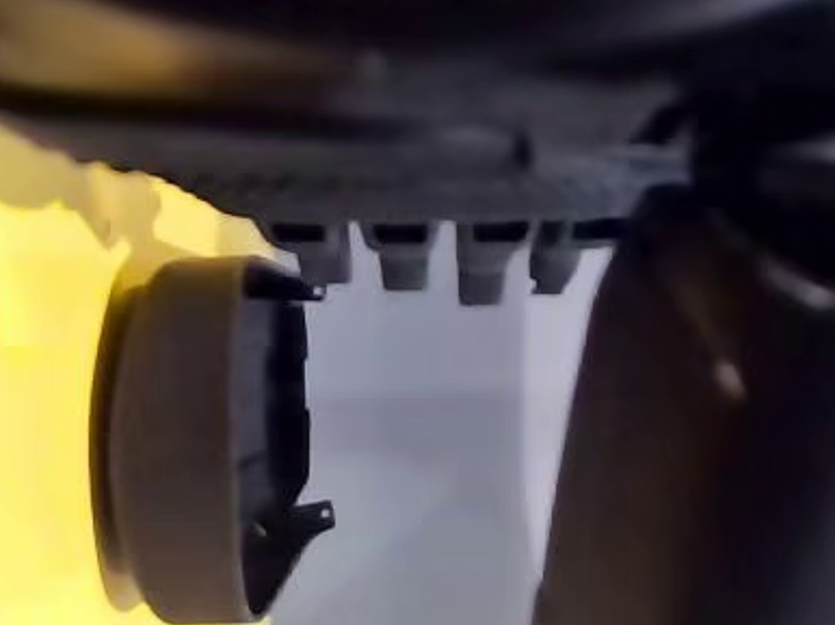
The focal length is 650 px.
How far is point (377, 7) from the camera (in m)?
0.05
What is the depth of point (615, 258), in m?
0.06
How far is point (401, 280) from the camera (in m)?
0.15
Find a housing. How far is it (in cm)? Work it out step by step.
Position in the image: (195, 444)
Edges: (192, 257), (222, 624)
Apparent span = sqrt((222 - 192)^2 + (624 - 257)^2) = 368 px
Real span: about 12.3 cm
Depth = focal length * real span / apparent span = 650 * 12.3 / 368 = 21.7 cm
